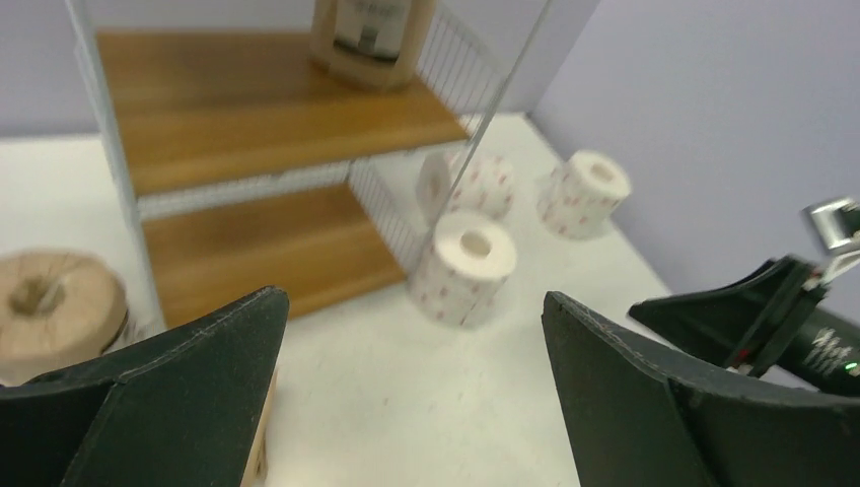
- forward fingertip travel left to the white roll located at [467, 264]: 233 mm.
- the printed tan roll located at [368, 32] lateral offset relative to the gripper: Left by 51 mm.
- measured depth of the printed tan roll located at [368, 32]: 387 mm.
- gripper lateral delta to the white roll located at [467, 264]: Right by 49 mm.
